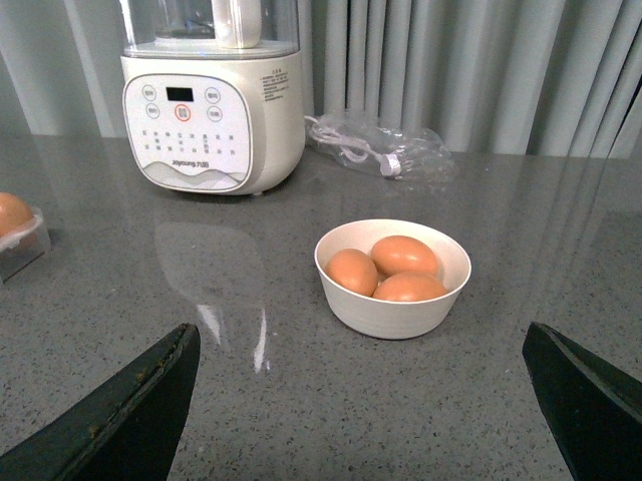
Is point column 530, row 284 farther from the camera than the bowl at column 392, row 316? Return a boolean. True
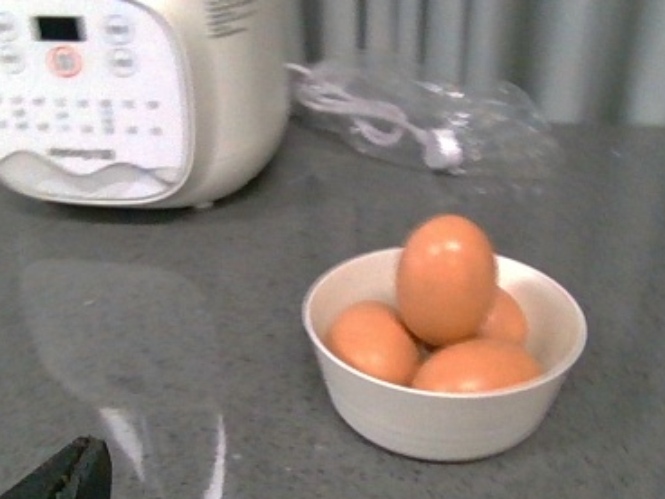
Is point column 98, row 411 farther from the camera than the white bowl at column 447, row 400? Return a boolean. True
